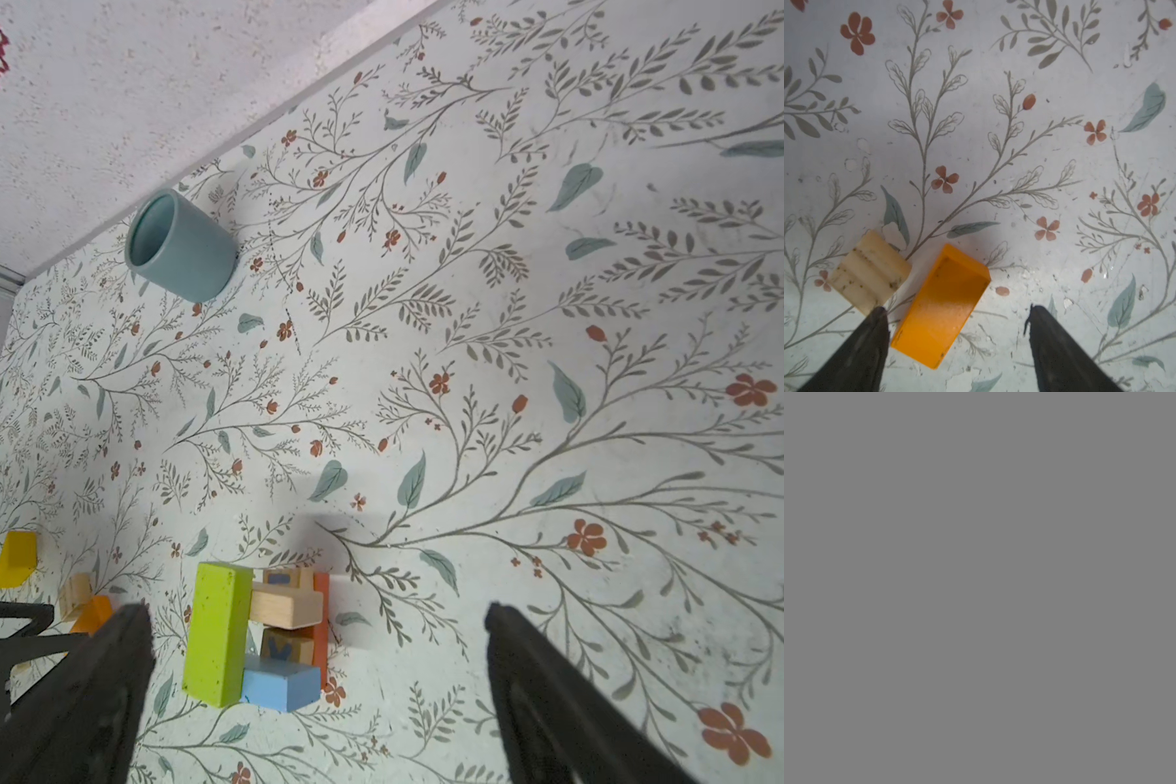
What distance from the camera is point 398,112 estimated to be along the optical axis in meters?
0.355

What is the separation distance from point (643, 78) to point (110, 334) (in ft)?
1.742

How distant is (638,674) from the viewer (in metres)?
0.209

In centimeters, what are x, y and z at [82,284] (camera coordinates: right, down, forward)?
(-43.4, -14.2, 55.0)

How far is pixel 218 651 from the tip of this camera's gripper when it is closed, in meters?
0.157

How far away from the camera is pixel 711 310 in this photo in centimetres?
23.2

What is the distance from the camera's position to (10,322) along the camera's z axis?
70.4cm

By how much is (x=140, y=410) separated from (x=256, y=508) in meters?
0.193

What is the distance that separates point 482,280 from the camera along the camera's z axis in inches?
11.27

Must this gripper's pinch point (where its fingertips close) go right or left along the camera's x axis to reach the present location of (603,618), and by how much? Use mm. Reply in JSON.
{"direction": "right", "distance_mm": 109}

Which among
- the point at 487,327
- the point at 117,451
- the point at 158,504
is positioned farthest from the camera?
the point at 117,451

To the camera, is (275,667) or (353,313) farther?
(353,313)

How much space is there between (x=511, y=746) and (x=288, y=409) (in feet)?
0.869

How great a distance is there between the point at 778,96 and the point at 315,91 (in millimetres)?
342

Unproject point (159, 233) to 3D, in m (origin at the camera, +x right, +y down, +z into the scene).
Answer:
(-0.220, -0.140, 0.380)

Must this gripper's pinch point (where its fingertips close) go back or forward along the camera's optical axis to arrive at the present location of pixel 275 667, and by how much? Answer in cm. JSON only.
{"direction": "forward", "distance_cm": 13.5}

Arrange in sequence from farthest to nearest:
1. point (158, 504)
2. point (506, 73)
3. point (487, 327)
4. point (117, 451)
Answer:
1. point (117, 451)
2. point (158, 504)
3. point (506, 73)
4. point (487, 327)

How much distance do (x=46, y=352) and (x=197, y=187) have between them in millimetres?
330

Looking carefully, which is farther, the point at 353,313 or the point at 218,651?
the point at 353,313

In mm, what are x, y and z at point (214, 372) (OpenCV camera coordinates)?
(-161, -16, 377)

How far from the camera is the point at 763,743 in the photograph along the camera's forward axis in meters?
0.190

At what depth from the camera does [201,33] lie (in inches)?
15.66

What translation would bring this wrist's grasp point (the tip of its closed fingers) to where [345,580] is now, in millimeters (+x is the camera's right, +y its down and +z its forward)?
(-13, 61, 180)

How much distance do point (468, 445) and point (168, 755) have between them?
298 millimetres

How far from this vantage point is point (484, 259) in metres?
0.289

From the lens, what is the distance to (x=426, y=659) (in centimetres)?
24.4

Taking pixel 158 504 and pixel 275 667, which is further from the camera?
pixel 158 504
